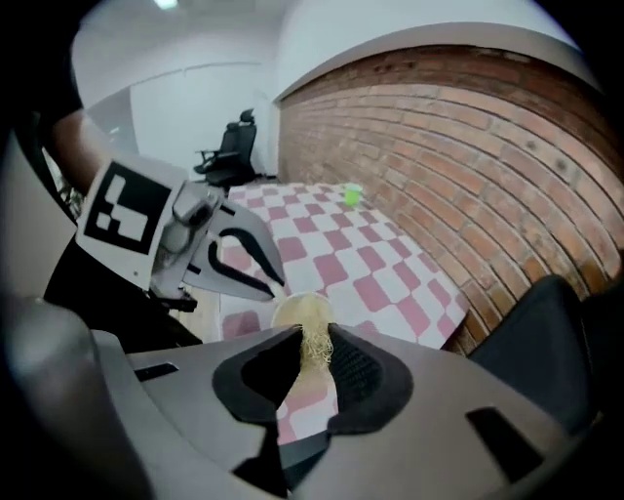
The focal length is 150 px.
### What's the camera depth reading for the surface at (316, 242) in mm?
416 mm

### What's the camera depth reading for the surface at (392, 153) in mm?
494 mm

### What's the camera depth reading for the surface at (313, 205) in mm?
575 mm

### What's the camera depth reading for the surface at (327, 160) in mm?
967 mm

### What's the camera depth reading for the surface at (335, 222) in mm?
507 mm

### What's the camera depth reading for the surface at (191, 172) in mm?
2152 mm

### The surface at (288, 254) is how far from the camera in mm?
370 mm

